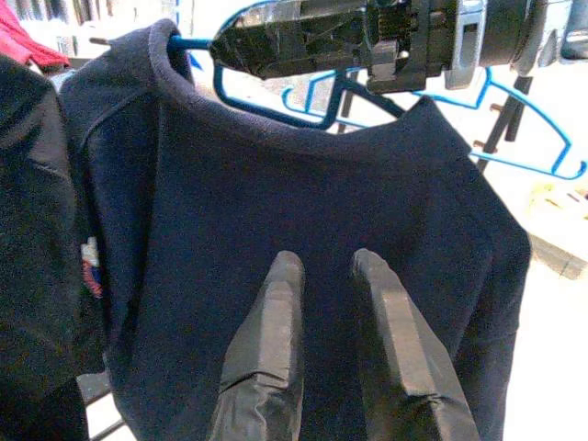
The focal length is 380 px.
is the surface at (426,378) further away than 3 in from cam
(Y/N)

N

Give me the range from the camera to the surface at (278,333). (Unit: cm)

6.9 cm

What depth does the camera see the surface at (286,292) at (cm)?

8.1 cm

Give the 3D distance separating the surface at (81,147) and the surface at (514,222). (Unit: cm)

24.4 cm

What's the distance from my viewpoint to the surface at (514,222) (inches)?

6.7 in

